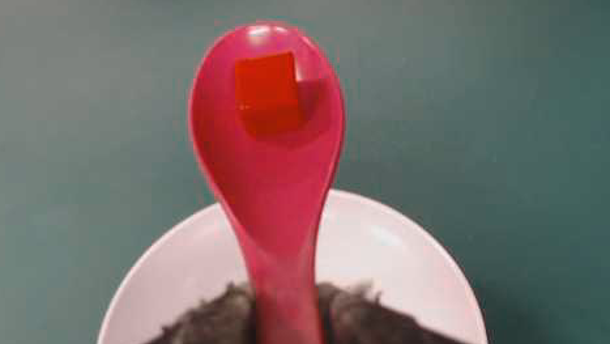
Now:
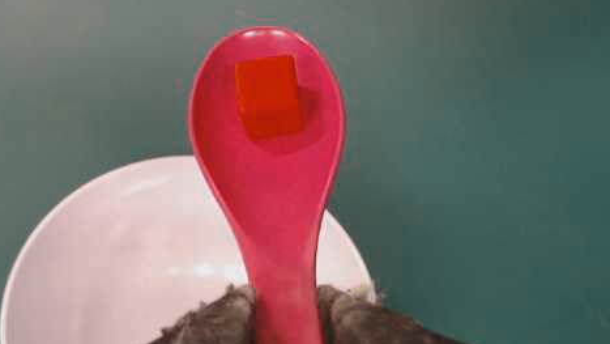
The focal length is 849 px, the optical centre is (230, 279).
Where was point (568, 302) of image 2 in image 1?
out of view
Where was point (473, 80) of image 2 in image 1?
[540, 46]
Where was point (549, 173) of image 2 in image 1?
out of view
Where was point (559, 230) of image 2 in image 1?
out of view
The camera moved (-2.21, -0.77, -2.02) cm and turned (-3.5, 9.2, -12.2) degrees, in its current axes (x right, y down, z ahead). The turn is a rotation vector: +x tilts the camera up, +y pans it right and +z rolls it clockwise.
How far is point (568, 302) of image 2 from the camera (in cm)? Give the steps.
In image 1: out of view, so can't triangulate
Estimated depth ≈ 41.9 cm
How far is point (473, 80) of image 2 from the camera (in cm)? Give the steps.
In image 1: (540, 46)
Lens distortion: small
Corrected for the turn = (540, 46) rotated by (3.5, -9.2, 12.2) degrees = (443, 57)
Shift in x = 443 - 473 = -30 px
Pixels from centre = 443 - 230 = 213 px
Depth = (focal length * move right - pixels from centre * move ahead) / shift = (849 * (-2.21) - 213 * (-2.02)) / (-30) = (-1876.29 - (-430.26)) / (-30) = -1446.03 / (-30) = 48.2 cm
